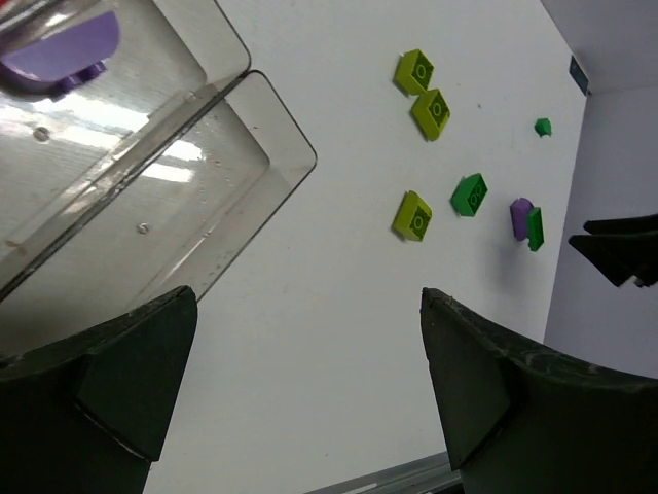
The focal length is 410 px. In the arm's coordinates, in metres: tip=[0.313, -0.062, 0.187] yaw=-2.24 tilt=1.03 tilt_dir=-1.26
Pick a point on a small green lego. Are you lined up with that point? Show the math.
Small green lego: pixel (414, 215)
Spot straight below the gripper: (144, 257)
Error right in the picture ~ 0.280 m
Error up in the picture ~ 0.028 m
Picture right, in the arm's axes = (cos(yaw), sin(yaw)) = (cos(-2.24), sin(-2.24)) = (-0.620, -0.784)
Picture up, in the arm's axes = (-sin(yaw), cos(yaw)) = (0.784, -0.620)
Move = error right * picture right + error up * picture up = 0.280 * (-0.620, -0.784) + 0.028 * (0.784, -0.620) = (-0.152, -0.237) m
Target = tip + move = (0.313, -0.062) + (-0.152, -0.237) = (0.161, -0.299) m
Length of the move = sqrt((-0.152)**2 + (-0.237)**2) = 0.282 m
Lined up (within 0.02 m)? 0.282 >= 0.02, so no
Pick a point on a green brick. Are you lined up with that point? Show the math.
Green brick: pixel (414, 71)
Spot straight below the gripper: (144, 257)
Error right in the picture ~ 0.263 m
Error up in the picture ~ 0.175 m
Picture right, in the arm's axes = (cos(yaw), sin(yaw)) = (cos(-2.24), sin(-2.24)) = (-0.620, -0.784)
Picture up, in the arm's axes = (-sin(yaw), cos(yaw)) = (0.784, -0.620)
Move = error right * picture right + error up * picture up = 0.263 * (-0.620, -0.784) + 0.175 * (0.784, -0.620) = (-0.026, -0.315) m
Target = tip + move = (0.313, -0.062) + (-0.026, -0.315) = (0.287, -0.377) m
Length of the move = sqrt((-0.026)**2 + (-0.315)**2) = 0.316 m
Lined up (within 0.02 m)? 0.316 >= 0.02, so no
